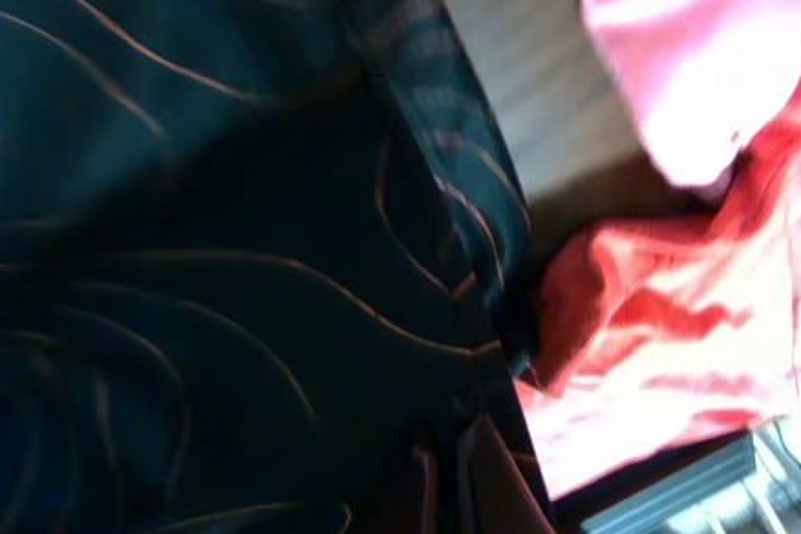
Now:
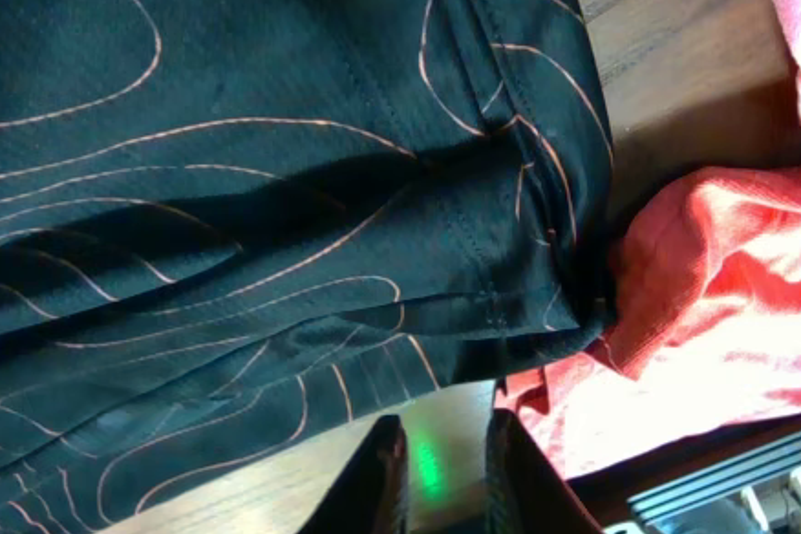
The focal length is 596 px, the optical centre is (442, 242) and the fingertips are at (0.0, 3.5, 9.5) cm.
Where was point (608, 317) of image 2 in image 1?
[532, 346]
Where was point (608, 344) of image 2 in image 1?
[534, 370]
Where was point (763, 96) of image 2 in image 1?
[635, 165]
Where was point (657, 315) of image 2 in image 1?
[571, 343]
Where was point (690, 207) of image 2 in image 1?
[591, 255]
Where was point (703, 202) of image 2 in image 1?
[602, 250]
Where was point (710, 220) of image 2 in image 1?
[611, 264]
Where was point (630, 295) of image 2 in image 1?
[550, 328]
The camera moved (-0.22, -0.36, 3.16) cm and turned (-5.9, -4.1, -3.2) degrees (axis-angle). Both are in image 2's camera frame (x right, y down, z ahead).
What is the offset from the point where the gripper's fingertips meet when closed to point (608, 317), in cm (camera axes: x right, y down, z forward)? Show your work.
Match in image 1: (532, 346)
Lens distortion: small
With the camera's turn undone = (532, 346) rotated by (5.9, 4.1, 3.2) degrees = (570, 291)
Parallax in x = 570 − 608 = -38 px
Pixels from centre = 570 − 442 = 128 px
Depth = (focal length × move right − pixels from centre × move ahead) ÷ parallax = (596 × (-0.22) − 128 × 3.16) ÷ (-38) = (-131.12 − 404.48) ÷ (-38) = -535.6 ÷ (-38) = 14.1 cm
Right of the camera = (x − centre x) × depth ÷ focal length = (608 − 442) × 14.1 ÷ 596 = 3.9 cm
Down from the camera = (y − centre y) × depth ÷ focal length = (317 − 242) × 14.1 ÷ 596 = 1.8 cm
Offset = (right, down, depth) − fingertips = (3.9, 1.8, 14.1) − (0.0, 3.5, 9.5) = (3.9, -1.7, 4.6) cm
Between the fingers? no
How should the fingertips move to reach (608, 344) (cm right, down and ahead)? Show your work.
Match in image 1: (534, 370)
Lens distortion: small
With the camera's turn undone = (534, 370) rotated by (5.9, 4.1, 3.2) degrees = (571, 314)
Parallax in x = 571 − 608 = -37 px
Pixels from centre = 571 − 442 = 129 px
Depth = (focal length × move right − pixels from centre × move ahead) ÷ parallax = (596 × (-0.22) − 129 × 3.16) ÷ (-37) = (-131.12 − 407.64) ÷ (-37) = -538.76 ÷ (-37) = 14.6 cm
Right of the camera = (x − centre x) × depth ÷ focal length = (608 − 442) × 14.6 ÷ 596 = 4.1 cm
Down from the camera = (y − centre y) × depth ÷ focal length = (344 − 242) × 14.6 ÷ 596 = 2.5 cm
Offset = (right, down, depth) − fingertips = (4.1, 2.5, 14.6) − (0.0, 3.5, 9.5) = (4.1, -1.0, 5.1) cm
Between the fingers? no
